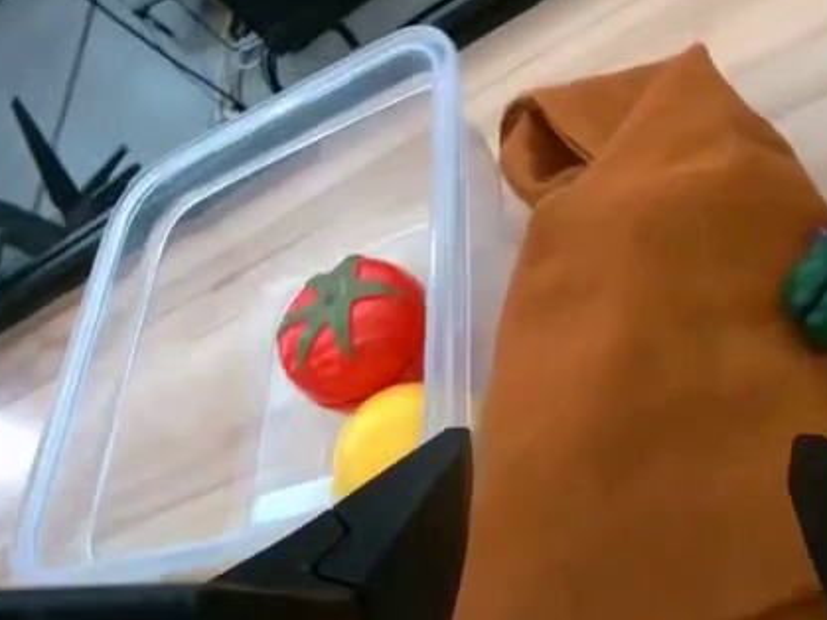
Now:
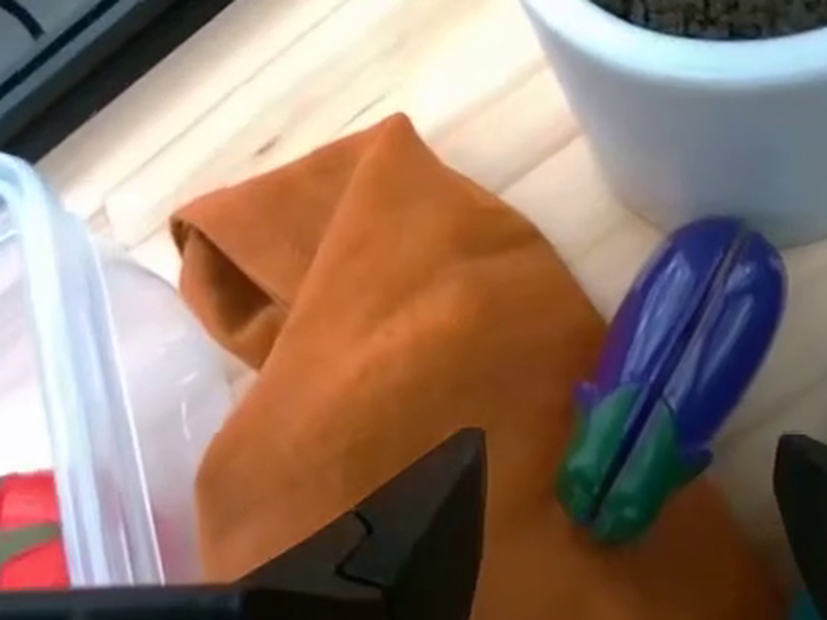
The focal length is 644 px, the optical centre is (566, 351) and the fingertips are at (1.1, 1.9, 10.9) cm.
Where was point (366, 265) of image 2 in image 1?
[658, 131]
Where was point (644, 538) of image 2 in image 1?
out of view
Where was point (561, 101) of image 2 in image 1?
out of view
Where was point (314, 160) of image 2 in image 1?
[627, 74]
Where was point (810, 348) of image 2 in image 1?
out of view
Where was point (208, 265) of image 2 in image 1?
[529, 137]
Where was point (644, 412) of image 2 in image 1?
out of view
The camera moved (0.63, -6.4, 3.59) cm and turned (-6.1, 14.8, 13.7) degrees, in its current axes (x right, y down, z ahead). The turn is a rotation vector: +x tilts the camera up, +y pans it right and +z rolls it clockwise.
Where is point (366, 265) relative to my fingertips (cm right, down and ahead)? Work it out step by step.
Match in image 1: (658, 131)
Lens distortion: small
Corrected for the turn = (658, 131) rotated by (6.1, -14.8, -13.7) degrees = (426, 53)
Disparity in y = 53 − 265 = -212 px
Pixels from centre = 53 − 351 = -298 px
Depth = (focal length × move down − pixels from centre × move ahead) ÷ disparity = (644 × (-6.4) − (-298) × 3.59) ÷ (-212) = (-4121.6 − (-1069.82)) ÷ (-212) = -3051.78 ÷ (-212) = 14.4 cm
Right of the camera = (x − centre x) × depth ÷ focal length = (366 − 566) × 14.4 ÷ 644 = -4.5 cm
Down from the camera = (y − centre y) × depth ÷ focal length = (265 − 351) × 14.4 ÷ 644 = -1.9 cm
From the fingertips = (right, down, depth) − fingertips = (-4.5, -1.9, 14.4) − (1.1, 1.9, 10.9) = (-5.6, -3.8, 3.5) cm
Would closing now pinch that exact spot? no
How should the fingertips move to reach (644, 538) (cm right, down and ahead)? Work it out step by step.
Match in image 1: out of view, so can't triangulate
Depth by eye ≈ 13.2 cm
Right of the camera = (x − centre x) × depth ÷ focal length = (644 − 566) × 13.2 ÷ 644 = 1.6 cm
Down from the camera = (y − centre y) × depth ÷ focal length = (538 − 351) × 13.2 ÷ 644 = 3.8 cm
From the fingertips = (right, down, depth) − fingertips = (1.6, 3.8, 13.2) − (1.1, 1.9, 10.9) = (0.5, 1.9, 2.3) cm
Would closing now pinch that exact spot? no
